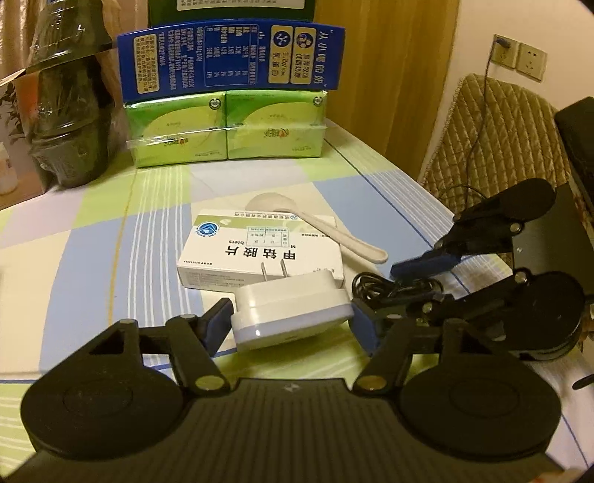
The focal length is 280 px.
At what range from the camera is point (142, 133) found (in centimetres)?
29.8

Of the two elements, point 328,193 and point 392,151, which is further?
point 392,151

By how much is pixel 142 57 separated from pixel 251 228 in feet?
0.81

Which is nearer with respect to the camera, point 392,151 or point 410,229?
point 410,229

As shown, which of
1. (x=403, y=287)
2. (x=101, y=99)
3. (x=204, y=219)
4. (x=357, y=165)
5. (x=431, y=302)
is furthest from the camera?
(x=357, y=165)

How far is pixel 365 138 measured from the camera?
0.68 metres

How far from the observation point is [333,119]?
0.60 metres

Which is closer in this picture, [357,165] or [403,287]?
[403,287]

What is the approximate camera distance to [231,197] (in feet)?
0.97

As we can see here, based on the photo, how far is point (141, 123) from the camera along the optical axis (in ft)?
0.95

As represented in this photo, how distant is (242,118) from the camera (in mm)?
322

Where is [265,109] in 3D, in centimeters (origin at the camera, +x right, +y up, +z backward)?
(-3.2, 15.9, -32.0)

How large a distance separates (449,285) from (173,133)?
35.4cm

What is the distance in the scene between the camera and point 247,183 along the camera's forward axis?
319 millimetres

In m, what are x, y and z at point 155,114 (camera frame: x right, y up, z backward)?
(-0.167, 0.151, -0.289)

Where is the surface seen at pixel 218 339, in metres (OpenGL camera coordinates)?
(-0.033, -0.046, -0.117)

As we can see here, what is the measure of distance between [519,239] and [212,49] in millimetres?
345

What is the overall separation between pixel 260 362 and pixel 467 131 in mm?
746

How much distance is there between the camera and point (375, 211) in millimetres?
297

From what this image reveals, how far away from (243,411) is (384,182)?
343mm

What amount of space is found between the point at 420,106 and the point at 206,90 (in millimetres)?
659

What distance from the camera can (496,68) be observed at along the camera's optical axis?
1.598 feet

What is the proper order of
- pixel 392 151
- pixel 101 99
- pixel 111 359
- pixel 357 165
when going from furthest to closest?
pixel 392 151, pixel 357 165, pixel 101 99, pixel 111 359
